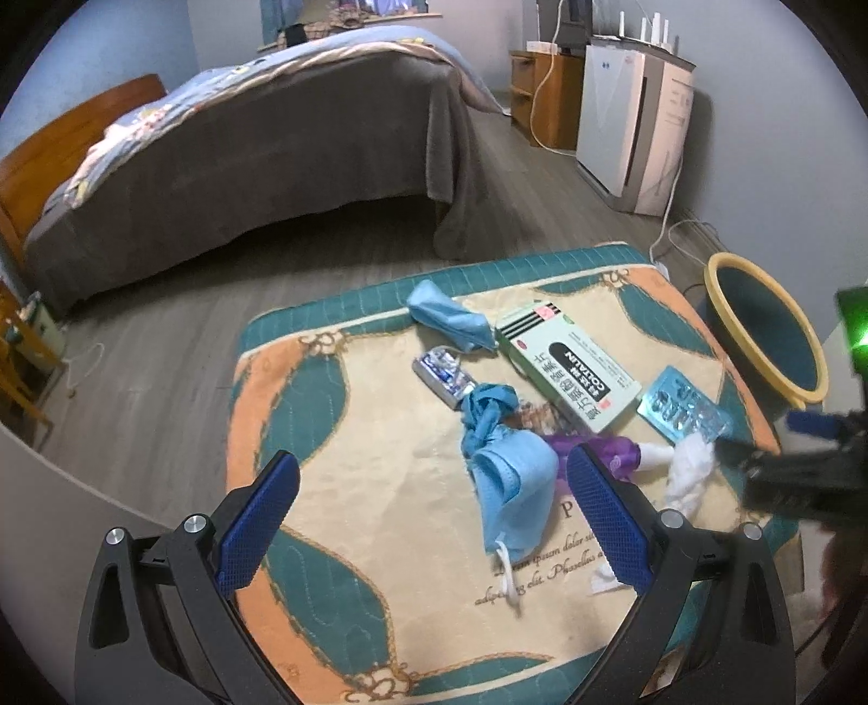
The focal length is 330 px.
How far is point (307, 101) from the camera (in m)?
0.495
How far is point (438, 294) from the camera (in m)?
0.281
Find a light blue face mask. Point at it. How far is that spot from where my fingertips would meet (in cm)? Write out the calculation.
Where the fingertips would meet: at (434, 445), depth ≈ 13.1 cm
Light blue face mask: at (432, 309), depth ≈ 27.5 cm
Forward = object depth - fingertip depth = 27.5 - 13.1 = 14.4 cm
Right of the fingertips ≈ -0.2 cm
Down from the fingertips ≈ -7.5 cm
Total distance = √(forward² + right² + down²) = √(14.4² + (-0.2)² + (-7.5)²) = 16.2 cm
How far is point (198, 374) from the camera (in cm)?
58.6
